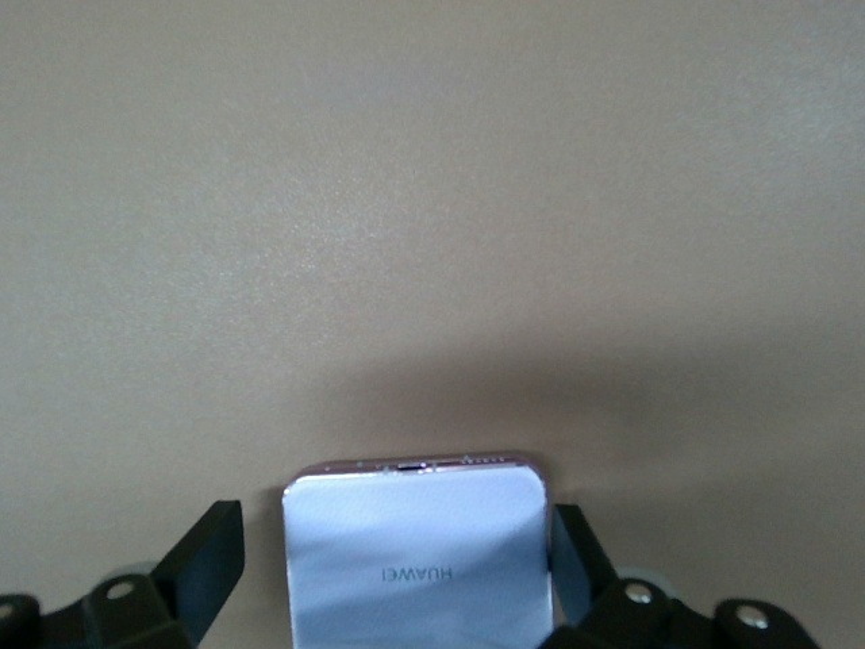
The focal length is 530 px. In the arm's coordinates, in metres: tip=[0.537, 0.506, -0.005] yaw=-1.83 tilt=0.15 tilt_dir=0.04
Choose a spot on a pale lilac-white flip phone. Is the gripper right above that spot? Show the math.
Pale lilac-white flip phone: pixel (421, 541)
Where the gripper would land: (401, 517)
Offset right in the picture ≈ 0.007 m
Offset up in the picture ≈ 0.000 m
Picture right, in the arm's axes = (cos(yaw), sin(yaw)) = (cos(-1.83), sin(-1.83)) = (-0.256, -0.967)
Picture up, in the arm's axes = (-sin(yaw), cos(yaw)) = (0.967, -0.256)
Move = offset right × picture right + offset up × picture up = 0.007 × (-0.256, -0.967) + 0.000 × (0.967, -0.256) = (-0.002, -0.007) m
New position = tip + move = (0.537, 0.506) + (-0.002, -0.007) = (0.535, 0.499) m
Length of the move = √((-0.002)² + (-0.007)²) = 0.007 m
Lined up (within 0.02 m)? 0.007 < 0.02, so yes
